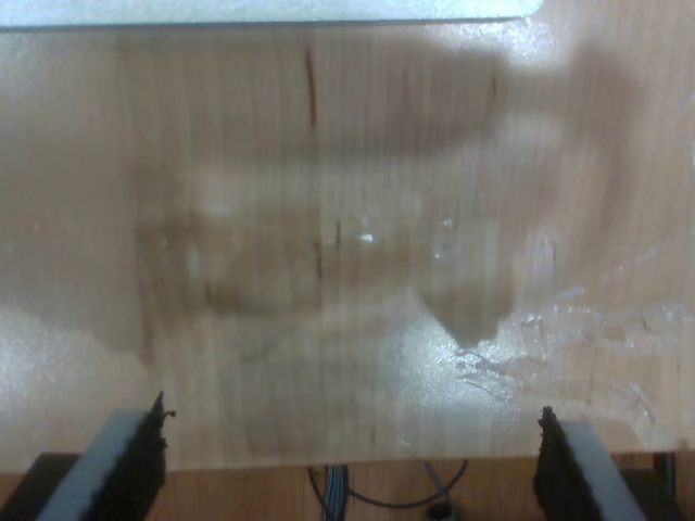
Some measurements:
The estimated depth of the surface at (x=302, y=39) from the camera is 6 in.
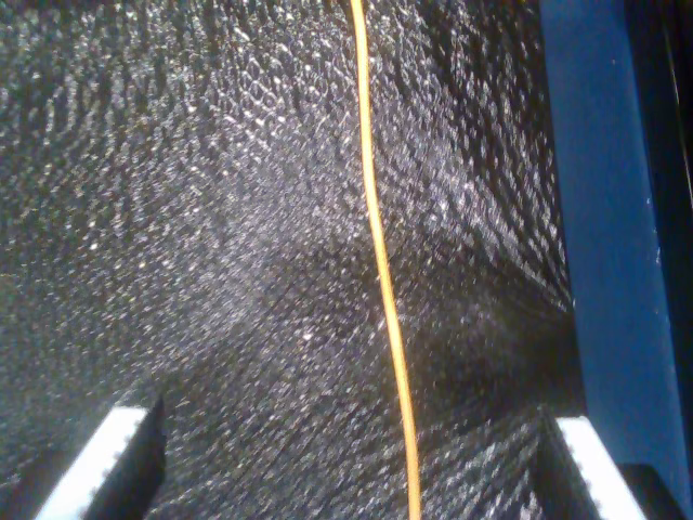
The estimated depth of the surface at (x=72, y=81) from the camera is 15 in.
